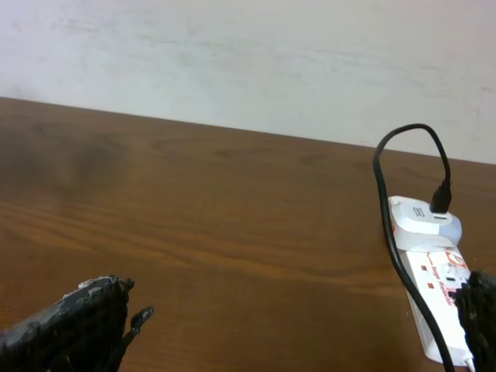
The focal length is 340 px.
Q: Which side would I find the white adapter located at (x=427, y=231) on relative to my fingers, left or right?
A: Right
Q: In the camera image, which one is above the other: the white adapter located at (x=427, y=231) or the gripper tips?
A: The white adapter located at (x=427, y=231)
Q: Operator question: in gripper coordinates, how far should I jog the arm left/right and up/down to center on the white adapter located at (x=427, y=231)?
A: 13.8cm to the right, 11.0cm down
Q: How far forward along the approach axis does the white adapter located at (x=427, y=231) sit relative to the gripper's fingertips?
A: ~21.2cm
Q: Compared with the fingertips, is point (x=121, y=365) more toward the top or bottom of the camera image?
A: Bottom
